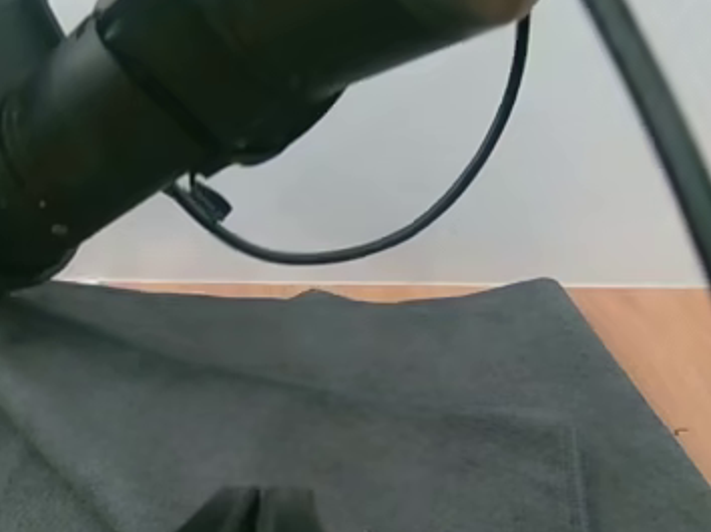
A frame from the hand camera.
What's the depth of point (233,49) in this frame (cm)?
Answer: 20.5 centimeters
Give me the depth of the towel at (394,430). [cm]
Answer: 35.2 centimeters
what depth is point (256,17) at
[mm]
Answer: 197 millimeters
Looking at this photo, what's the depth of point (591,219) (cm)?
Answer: 47.9 centimeters
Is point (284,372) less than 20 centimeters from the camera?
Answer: No
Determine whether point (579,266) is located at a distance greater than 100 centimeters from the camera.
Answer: No
